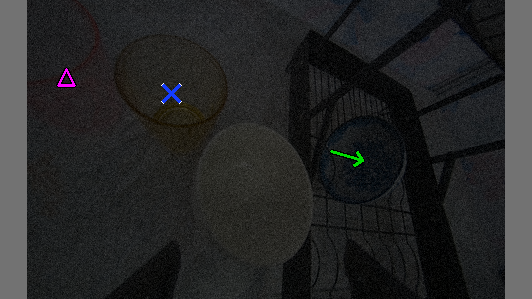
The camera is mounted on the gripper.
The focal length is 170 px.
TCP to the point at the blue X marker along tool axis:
17.5 centimetres
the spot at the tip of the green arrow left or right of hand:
Right
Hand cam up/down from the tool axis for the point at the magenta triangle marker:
Up
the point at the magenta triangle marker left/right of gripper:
Left
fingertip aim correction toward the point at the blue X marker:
Left: 11.9 centimetres; up: 5.5 centimetres
